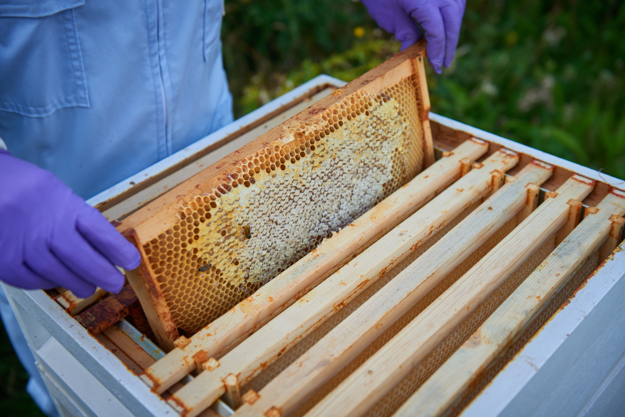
Input: Estimate the camera's range to the wooden frame side bar near [152, 299]. A rough figure will do.
Output: 0.53 metres
Input: What distance separates the wooden hive frame near [276, 162] from the camera? A rough figure will do.
Output: 0.58 metres
